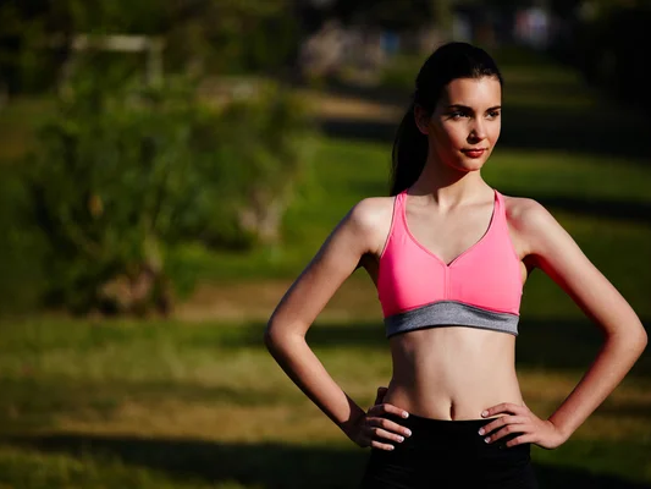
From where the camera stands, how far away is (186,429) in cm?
1517

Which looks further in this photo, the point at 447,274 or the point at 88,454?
the point at 88,454

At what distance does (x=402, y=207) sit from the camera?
5721 mm

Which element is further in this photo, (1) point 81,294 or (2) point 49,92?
(2) point 49,92

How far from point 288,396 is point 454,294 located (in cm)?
1195

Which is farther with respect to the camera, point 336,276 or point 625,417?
point 625,417

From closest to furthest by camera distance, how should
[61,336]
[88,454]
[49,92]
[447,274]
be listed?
[447,274] → [88,454] → [61,336] → [49,92]

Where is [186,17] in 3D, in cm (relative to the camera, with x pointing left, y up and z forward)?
(328, 534, 5458)

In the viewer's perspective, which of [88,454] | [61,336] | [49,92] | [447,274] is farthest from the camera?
[49,92]

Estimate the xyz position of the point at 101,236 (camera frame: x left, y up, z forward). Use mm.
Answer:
(2288, 81, 23703)

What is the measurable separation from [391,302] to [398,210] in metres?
0.25

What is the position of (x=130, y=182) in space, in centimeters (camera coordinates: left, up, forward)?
(200, 63, 2368)

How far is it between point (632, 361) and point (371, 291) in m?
23.1

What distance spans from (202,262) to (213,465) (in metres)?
19.2

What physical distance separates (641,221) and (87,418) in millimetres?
24679

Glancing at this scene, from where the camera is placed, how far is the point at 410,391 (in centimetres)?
558

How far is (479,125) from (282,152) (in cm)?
2905

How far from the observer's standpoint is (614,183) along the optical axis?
164 feet

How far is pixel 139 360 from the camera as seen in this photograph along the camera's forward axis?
19.7 meters

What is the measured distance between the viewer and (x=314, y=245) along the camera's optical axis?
35.3m

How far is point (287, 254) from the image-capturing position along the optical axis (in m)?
33.8

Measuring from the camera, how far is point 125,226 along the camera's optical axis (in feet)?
77.6

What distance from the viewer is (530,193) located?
1814 inches
